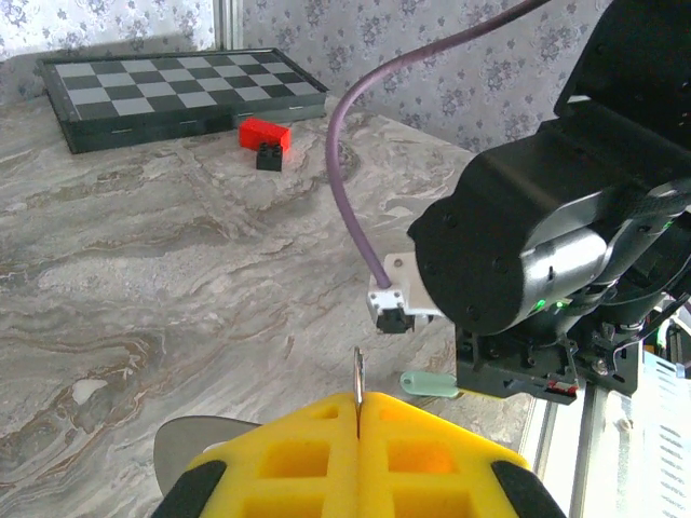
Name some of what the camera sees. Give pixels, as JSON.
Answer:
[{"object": "keyring", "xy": [357, 383]}]

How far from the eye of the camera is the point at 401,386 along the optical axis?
0.345 metres

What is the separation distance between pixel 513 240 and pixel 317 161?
0.454m

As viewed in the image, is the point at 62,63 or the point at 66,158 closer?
the point at 66,158

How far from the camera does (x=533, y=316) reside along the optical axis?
9.26 inches

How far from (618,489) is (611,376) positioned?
0.101 meters

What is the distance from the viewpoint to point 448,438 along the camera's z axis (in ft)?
0.229

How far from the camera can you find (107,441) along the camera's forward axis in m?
0.276

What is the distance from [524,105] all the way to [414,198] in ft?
0.940

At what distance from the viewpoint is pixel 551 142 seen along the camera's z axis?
164 millimetres

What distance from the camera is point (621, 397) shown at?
1.226 ft

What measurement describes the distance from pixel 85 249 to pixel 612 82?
42.0 cm

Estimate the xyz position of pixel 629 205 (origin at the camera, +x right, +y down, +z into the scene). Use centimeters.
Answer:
(10.4, -2.0, 15.7)

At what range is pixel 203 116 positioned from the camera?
1.803 feet

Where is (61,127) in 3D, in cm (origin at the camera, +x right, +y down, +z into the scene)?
(-36.3, -16.6, 52.5)

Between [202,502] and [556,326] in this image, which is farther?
[556,326]

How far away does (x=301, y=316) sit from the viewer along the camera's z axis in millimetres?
379
